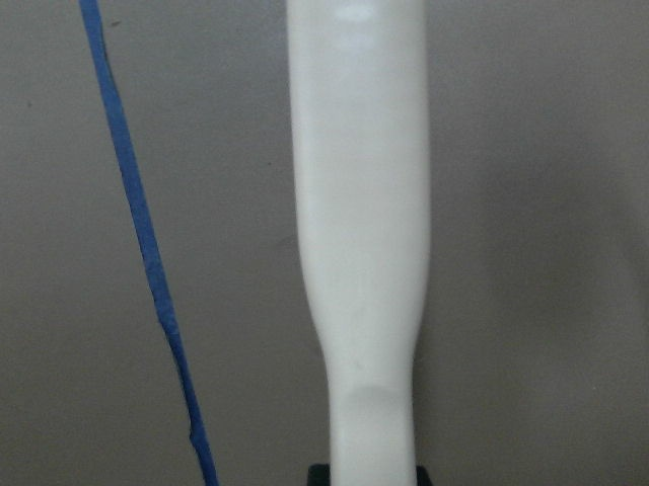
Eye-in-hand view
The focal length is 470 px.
Find the distance between the spot at pixel column 598, row 126 and the camera.
Answer: 226 mm.
what depth is the spot at pixel column 274, row 67 at
Answer: 239 mm.
Relative to the camera, is the spot at pixel column 366, row 299 nearer than the spot at pixel column 431, row 16?
Answer: Yes.
Depth reading at the spot at pixel column 498, row 22?
Answer: 228 mm.
